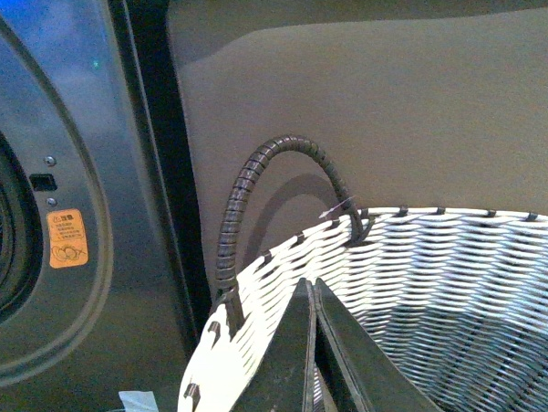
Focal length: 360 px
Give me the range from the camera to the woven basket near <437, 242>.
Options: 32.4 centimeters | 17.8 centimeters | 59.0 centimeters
32.4 centimeters
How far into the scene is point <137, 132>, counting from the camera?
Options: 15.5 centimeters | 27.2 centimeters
27.2 centimeters
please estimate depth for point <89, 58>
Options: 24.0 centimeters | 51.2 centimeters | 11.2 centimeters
24.0 centimeters
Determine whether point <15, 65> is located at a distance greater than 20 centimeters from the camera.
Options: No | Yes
Yes
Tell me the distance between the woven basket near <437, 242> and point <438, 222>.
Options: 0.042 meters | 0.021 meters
0.021 meters
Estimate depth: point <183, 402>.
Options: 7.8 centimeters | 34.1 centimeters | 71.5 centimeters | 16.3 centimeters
16.3 centimeters
